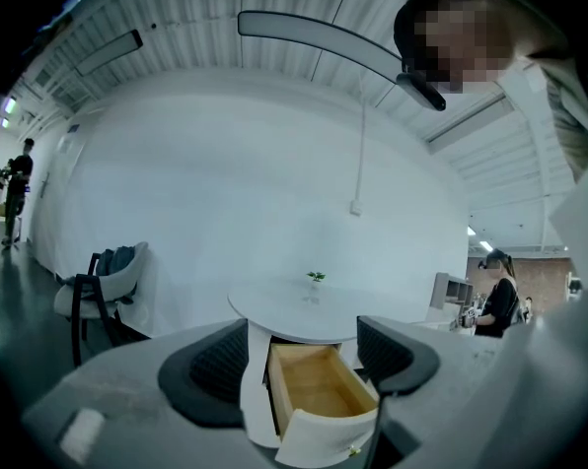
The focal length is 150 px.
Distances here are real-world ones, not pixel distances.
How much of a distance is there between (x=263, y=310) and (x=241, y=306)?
0.063m

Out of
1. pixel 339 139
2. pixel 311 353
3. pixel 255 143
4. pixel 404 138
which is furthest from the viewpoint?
pixel 404 138

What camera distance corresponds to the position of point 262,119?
953 mm

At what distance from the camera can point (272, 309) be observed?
400 millimetres

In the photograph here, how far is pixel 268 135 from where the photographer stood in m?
0.948

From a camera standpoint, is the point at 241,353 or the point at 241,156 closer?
the point at 241,353

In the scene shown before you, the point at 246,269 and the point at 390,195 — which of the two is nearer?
the point at 246,269

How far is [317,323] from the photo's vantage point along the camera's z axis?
0.359 meters

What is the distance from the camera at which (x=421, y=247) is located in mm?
1096

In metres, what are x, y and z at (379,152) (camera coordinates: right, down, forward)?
(0.739, -0.737, 1.101)

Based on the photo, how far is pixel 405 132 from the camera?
3.995 ft

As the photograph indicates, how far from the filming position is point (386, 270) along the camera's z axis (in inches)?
39.57

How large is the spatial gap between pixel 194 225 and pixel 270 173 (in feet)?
1.877

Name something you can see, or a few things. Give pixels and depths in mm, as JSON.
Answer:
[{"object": "round table", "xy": [276, 307], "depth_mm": 425}]

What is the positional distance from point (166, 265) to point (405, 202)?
1.879m

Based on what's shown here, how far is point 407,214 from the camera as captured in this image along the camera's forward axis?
109.4cm

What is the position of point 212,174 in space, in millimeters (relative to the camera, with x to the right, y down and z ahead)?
(-523, -386, 864)

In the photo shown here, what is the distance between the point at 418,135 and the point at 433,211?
0.950 metres
